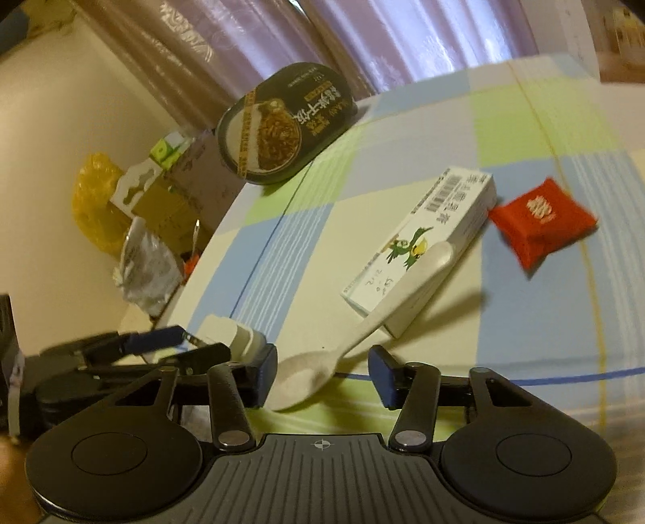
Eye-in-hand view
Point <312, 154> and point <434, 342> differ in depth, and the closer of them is point <434, 342>.
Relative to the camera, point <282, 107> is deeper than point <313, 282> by 0.098 m.
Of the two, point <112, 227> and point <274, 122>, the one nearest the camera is point <274, 122>.
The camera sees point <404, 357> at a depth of 0.159 m.
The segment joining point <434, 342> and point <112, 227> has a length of 1.338 m.
